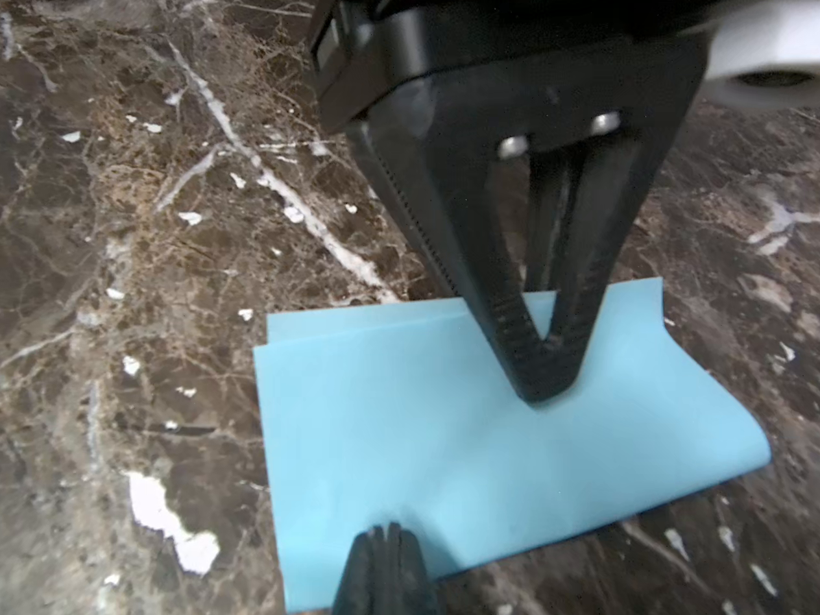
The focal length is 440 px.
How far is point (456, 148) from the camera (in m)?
0.074
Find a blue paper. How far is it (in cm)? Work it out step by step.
Position in the image: (404, 435)
Edges: (267, 466), (731, 396)
Span in pixels = √((731 − 267)² + (466 − 396)²) = 469 px
True span ≈ 12.9 cm
Distance from the camera = focal length × true span / span in pixels = 440 × 12.9 / 469 = 12.1 cm
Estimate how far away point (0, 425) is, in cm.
11.3
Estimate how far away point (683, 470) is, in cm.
11.2
